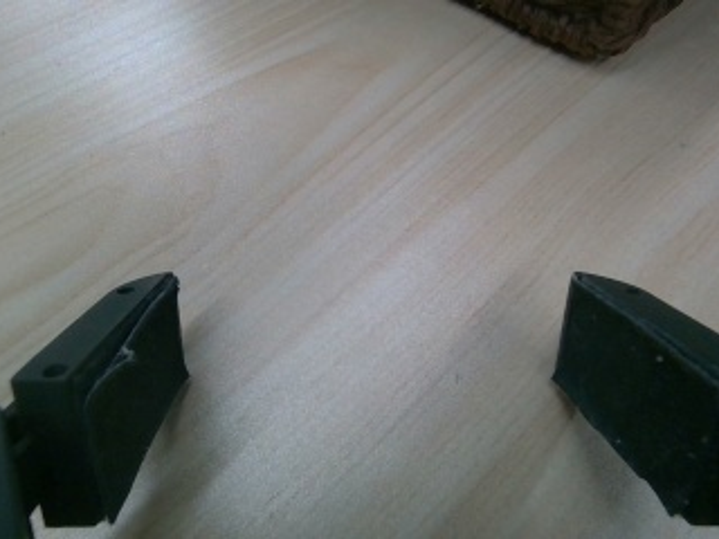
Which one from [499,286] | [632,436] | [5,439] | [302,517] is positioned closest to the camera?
[5,439]

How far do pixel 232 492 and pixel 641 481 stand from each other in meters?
0.094

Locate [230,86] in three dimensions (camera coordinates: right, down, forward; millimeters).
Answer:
(-48, -68, 177)

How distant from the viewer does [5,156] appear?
0.515ft

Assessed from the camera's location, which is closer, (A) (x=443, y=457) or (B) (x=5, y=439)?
(B) (x=5, y=439)

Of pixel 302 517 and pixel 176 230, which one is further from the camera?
pixel 176 230

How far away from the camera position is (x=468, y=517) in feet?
0.376

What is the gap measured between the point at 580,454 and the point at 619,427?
0.141ft

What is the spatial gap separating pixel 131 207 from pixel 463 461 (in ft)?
0.399

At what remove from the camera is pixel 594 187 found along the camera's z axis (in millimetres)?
164

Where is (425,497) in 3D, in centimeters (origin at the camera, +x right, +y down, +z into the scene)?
(1.5, 5.4, 11.6)

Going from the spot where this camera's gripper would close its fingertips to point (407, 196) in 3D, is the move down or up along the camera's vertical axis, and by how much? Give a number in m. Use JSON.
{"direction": "up", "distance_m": 0.031}

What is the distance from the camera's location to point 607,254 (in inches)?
5.98

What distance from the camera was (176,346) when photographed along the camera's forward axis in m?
0.094

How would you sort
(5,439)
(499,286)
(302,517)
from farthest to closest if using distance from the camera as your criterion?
(499,286) > (302,517) > (5,439)

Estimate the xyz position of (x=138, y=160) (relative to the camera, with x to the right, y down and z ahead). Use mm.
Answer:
(-75, -37, 159)

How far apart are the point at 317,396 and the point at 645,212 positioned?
119 mm

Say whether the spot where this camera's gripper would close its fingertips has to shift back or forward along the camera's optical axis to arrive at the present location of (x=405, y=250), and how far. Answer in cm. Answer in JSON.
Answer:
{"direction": "forward", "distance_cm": 3.4}

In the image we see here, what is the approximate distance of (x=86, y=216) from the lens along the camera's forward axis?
0.483ft

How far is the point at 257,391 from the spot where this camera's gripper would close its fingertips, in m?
0.038

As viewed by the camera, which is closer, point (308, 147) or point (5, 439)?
point (5, 439)

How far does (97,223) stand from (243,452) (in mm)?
85

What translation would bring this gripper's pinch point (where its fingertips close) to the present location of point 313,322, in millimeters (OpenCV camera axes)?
(-14, 7, 21)

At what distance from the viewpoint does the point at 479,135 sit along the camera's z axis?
0.172 meters

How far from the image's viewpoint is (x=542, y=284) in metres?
0.146

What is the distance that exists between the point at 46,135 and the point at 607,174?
19.2cm

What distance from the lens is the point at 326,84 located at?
18.0cm
